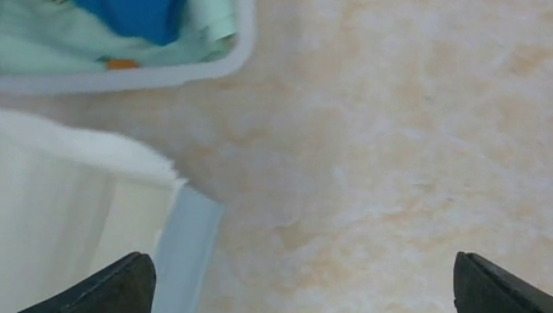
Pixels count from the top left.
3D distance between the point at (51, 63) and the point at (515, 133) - 46.5 centimeters.
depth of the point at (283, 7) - 57.1 centimeters.
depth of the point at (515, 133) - 55.1 centimeters.
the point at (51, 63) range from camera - 49.2 centimeters.
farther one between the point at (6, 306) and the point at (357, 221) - The point at (357, 221).
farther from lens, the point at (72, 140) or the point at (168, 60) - The point at (168, 60).
